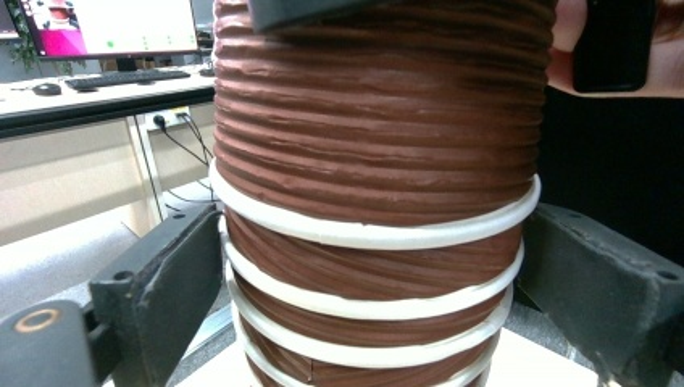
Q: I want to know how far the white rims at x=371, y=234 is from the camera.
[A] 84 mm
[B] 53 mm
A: [B]
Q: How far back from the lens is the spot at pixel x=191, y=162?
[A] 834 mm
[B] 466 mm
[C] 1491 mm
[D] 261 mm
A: [C]
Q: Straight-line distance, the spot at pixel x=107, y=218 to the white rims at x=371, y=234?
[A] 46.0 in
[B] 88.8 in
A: [B]
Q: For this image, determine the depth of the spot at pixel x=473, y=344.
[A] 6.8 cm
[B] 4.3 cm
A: [A]
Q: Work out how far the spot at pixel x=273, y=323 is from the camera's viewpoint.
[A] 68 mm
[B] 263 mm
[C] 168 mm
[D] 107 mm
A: [A]
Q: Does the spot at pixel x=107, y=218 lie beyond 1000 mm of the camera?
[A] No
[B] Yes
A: [B]
